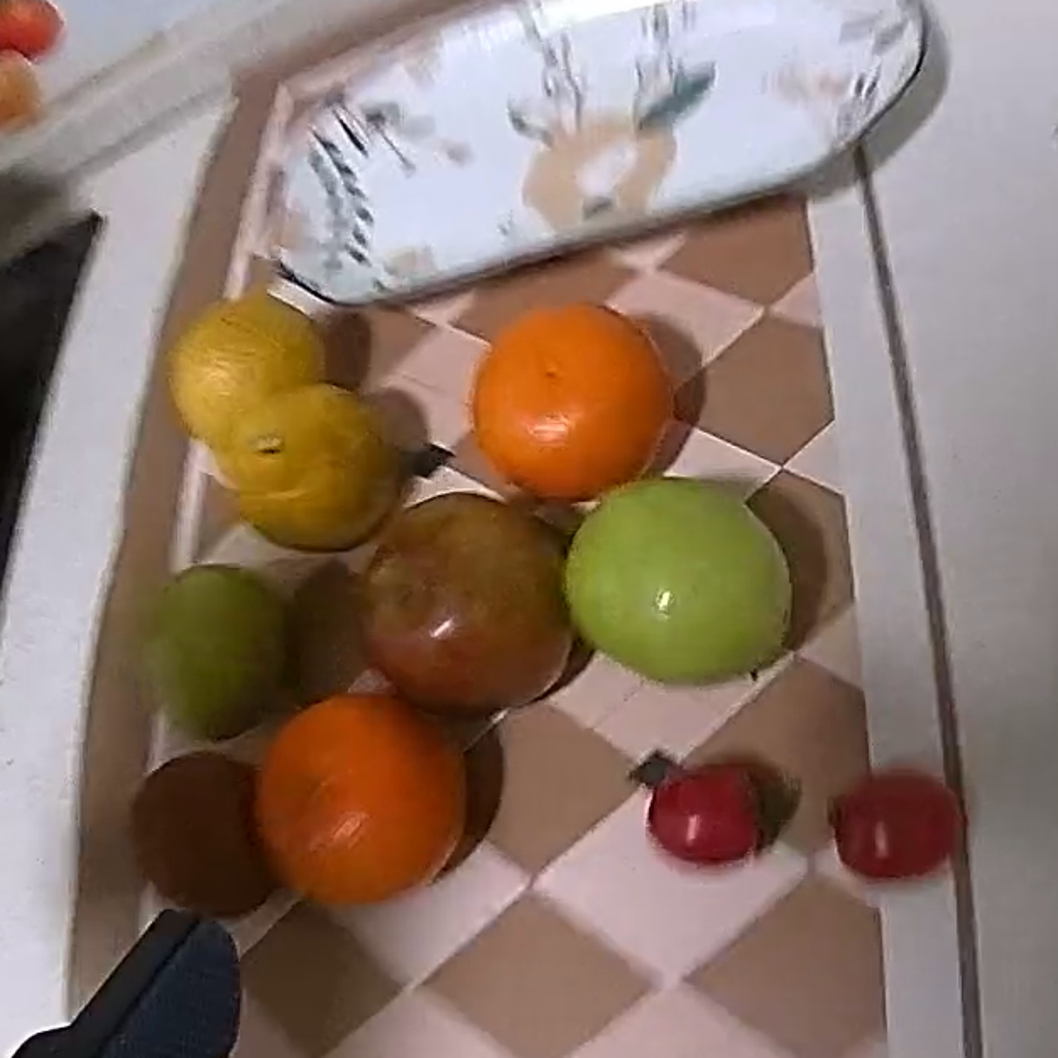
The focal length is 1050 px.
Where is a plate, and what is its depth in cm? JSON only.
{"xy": [605, 136], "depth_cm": 37.1}
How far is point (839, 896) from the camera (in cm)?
26.0
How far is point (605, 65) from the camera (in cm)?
38.6
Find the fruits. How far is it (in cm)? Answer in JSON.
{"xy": [470, 590], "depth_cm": 27.3}
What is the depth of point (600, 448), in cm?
28.3
